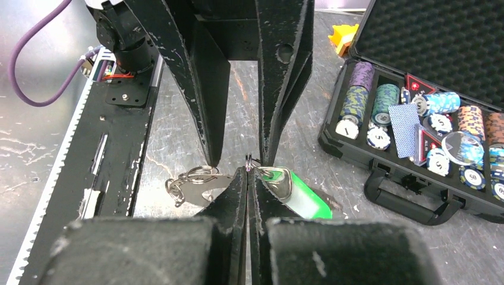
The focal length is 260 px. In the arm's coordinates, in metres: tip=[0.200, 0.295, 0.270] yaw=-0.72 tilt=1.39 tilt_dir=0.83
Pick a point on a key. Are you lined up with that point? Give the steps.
Key: pixel (287, 186)
Where the gripper would land if lowered straight down: (228, 239)
Offset right in the picture ≈ 0.027 m
Offset up in the picture ≈ -0.003 m
Picture right, in the arm's axes = (cos(yaw), sin(yaw)) = (cos(-0.72), sin(-0.72)) = (0.752, -0.659)
Picture up, in the arm's axes = (-sin(yaw), cos(yaw)) = (0.659, 0.752)
Move = offset right · picture right + offset up · picture up = 0.027 · (0.752, -0.659) + (-0.003) · (0.659, 0.752) = (0.018, -0.020) m
New position = tip + move = (0.200, 0.295) + (0.018, -0.020) = (0.218, 0.275) m
Length of the move = √(0.018² + (-0.020)²) = 0.027 m
Lined up (within 0.02 m)? 0.027 ≥ 0.02, so no
